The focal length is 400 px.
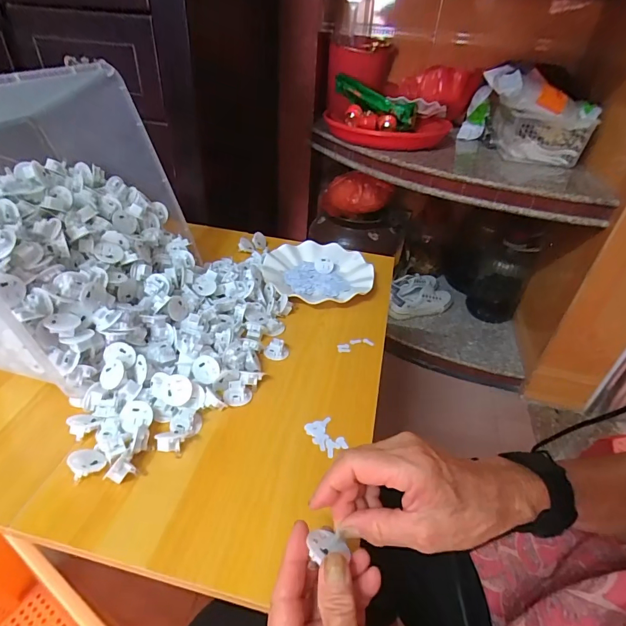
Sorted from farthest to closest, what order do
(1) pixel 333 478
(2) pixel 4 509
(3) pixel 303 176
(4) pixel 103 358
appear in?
(3) pixel 303 176 → (4) pixel 103 358 → (2) pixel 4 509 → (1) pixel 333 478

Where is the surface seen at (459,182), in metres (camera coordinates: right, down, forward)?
(0.336, -0.301, 0.916)

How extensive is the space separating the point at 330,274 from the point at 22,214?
43.2 cm

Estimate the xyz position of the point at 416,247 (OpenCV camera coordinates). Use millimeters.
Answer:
(383, -240, 1472)

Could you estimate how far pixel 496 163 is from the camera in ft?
3.31

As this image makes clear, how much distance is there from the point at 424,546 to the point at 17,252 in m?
0.47

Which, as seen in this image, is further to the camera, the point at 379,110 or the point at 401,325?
the point at 401,325

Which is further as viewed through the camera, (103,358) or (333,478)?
(103,358)

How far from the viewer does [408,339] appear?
4.110 ft

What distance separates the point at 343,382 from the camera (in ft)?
1.73

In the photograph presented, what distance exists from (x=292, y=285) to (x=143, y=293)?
22.7cm

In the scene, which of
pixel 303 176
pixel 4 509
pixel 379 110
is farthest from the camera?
pixel 303 176

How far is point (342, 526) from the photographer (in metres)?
0.28

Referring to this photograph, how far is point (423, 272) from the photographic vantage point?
1516 mm

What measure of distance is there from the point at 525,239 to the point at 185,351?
1.16 meters

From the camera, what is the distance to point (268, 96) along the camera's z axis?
1134 millimetres

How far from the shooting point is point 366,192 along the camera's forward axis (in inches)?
47.64

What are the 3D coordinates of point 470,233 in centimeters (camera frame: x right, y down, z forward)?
(51.8, -26.2, 130.9)

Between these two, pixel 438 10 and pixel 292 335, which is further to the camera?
pixel 438 10

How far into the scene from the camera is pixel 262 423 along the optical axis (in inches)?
17.49

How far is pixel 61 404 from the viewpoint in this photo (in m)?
0.45

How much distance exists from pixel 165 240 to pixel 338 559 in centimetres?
49.8

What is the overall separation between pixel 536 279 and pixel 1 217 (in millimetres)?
1246
